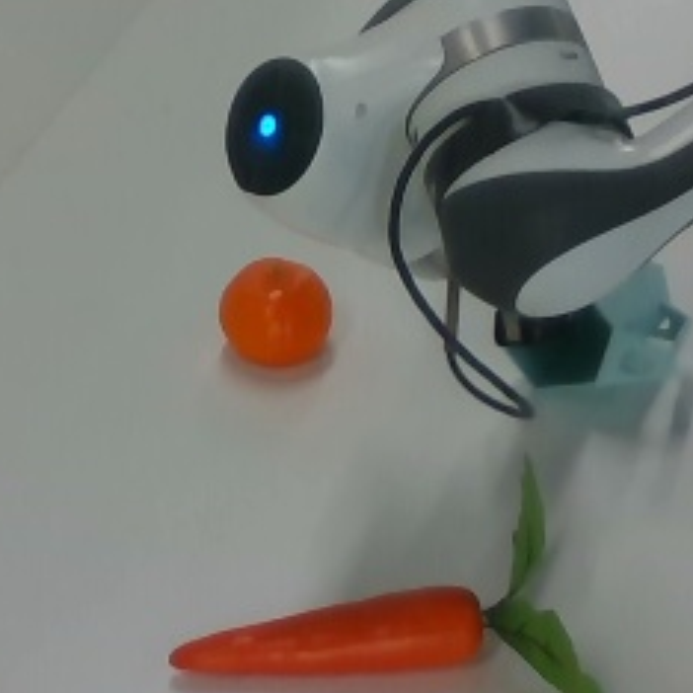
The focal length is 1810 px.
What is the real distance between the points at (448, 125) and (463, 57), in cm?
3.3
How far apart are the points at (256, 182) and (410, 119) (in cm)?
8.2
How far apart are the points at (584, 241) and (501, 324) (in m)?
0.261
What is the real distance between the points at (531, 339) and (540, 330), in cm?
1.5
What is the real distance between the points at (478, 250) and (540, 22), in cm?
11.6
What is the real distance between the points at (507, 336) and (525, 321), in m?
0.015
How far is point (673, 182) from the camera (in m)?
0.810
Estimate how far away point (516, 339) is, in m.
1.072
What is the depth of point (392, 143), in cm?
89.0
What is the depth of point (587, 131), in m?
0.827
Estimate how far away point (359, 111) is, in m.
0.864
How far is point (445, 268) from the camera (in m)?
0.987
